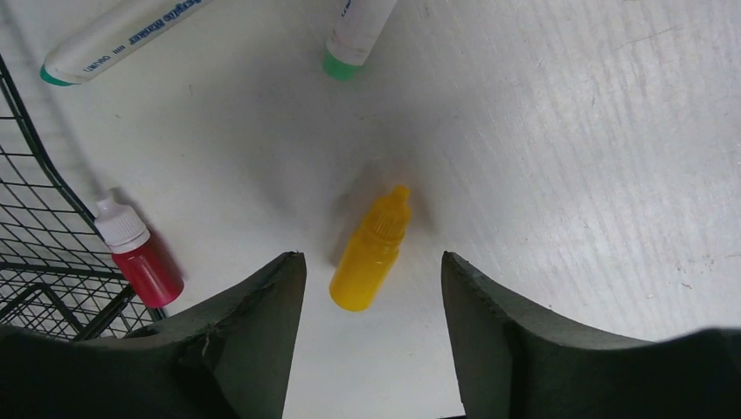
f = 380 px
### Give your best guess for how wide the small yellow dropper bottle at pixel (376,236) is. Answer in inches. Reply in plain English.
0.8 inches

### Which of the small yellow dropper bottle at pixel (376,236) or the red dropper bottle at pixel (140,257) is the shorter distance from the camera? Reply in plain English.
Looks like the small yellow dropper bottle.

